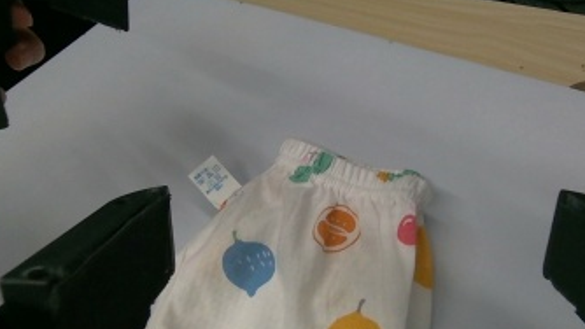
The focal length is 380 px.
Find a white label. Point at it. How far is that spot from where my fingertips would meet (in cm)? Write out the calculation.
Where the fingertips would meet: pixel (350, 191), depth ~ 11.2 cm
White label: pixel (214, 177), depth ~ 24.4 cm
Ahead = object depth - fingertip depth = 24.4 - 11.2 = 13.2 cm
Right of the fingertips ~ -7.6 cm
Down from the fingertips ~ -0.1 cm
Total distance = sqrt(ahead**2 + right**2 + down**2) = sqrt(13.2**2 + (-7.6)**2 + (-0.1)**2) = 15.2 cm
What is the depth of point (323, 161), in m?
0.215
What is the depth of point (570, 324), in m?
0.161
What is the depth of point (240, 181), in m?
0.266
